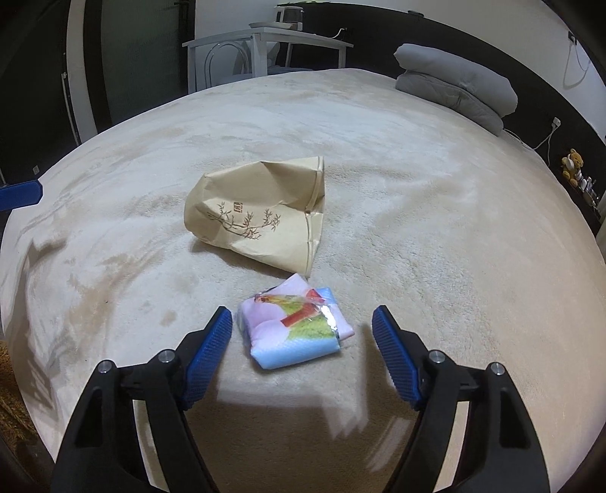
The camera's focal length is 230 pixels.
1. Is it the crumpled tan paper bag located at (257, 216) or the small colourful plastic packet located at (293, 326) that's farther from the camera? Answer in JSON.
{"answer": "crumpled tan paper bag"}
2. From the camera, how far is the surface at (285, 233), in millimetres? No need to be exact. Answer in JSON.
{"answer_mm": 143}
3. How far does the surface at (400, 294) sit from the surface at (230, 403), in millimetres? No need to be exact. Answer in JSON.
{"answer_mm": 118}
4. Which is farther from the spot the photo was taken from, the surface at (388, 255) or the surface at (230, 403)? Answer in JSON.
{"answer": "surface at (388, 255)"}
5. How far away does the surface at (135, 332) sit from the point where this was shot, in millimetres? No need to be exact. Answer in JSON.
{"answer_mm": 109}
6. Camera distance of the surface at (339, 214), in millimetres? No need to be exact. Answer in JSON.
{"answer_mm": 180}
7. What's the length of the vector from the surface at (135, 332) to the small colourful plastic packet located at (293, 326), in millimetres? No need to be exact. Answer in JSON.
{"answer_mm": 100}
